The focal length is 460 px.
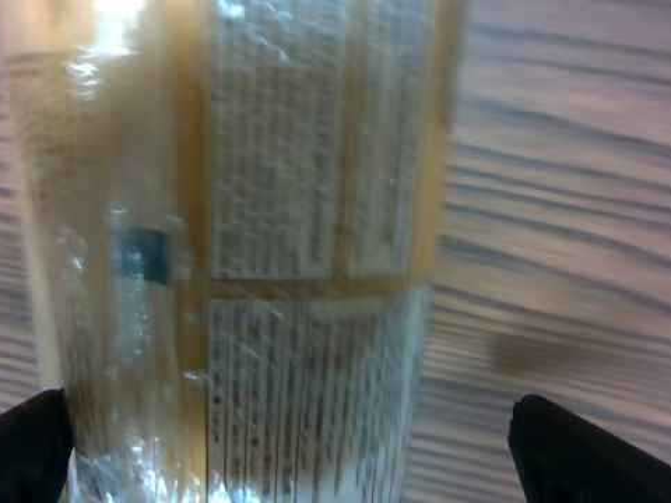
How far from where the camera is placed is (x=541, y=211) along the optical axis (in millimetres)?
105

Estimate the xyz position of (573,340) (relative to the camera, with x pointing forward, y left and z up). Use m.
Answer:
(0.113, -0.056, -0.021)

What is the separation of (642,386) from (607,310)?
2.2 centimetres

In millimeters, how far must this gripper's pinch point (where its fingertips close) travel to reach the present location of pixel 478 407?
49

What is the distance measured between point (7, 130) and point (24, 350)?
0.055 meters

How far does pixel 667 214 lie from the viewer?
106mm

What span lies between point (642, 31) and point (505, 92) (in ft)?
0.094

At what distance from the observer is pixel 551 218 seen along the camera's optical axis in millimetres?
105

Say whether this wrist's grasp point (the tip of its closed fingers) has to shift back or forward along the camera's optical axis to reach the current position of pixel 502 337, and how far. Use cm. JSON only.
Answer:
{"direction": "forward", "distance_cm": 1.7}

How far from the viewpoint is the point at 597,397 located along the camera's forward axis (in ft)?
0.383

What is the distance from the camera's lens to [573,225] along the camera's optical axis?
106mm

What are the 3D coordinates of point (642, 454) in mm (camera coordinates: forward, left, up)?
(71, -45, -30)

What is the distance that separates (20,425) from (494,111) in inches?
4.30

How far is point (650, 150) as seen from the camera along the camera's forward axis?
0.336 feet

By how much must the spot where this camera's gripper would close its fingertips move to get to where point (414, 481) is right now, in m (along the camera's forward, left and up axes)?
(0.026, -0.029, -0.026)

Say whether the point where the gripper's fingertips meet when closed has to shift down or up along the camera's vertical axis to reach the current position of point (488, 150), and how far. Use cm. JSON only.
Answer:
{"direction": "up", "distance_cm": 5.6}

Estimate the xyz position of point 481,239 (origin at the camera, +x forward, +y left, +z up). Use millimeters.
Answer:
(106, -33, 3)

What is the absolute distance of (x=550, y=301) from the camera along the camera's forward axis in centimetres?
11.0

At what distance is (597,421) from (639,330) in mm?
25

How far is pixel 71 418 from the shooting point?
0.281ft

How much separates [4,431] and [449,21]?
0.111 m

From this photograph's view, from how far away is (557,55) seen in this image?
0.097m
